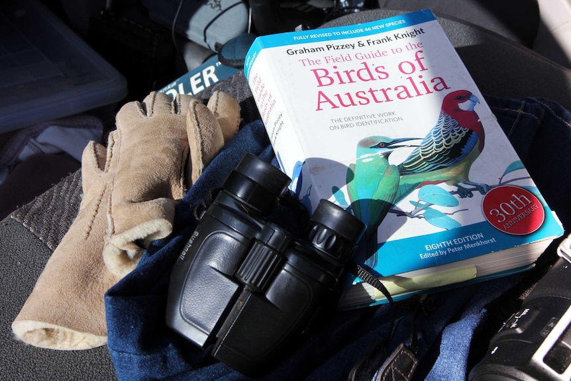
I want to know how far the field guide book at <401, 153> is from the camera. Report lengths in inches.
21.7 in
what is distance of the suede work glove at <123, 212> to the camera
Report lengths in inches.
19.9 in
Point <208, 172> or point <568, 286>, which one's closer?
point <568, 286>
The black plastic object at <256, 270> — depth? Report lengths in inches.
19.0 in
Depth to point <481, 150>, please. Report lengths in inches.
21.9 in
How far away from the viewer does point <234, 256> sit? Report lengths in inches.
19.1 in
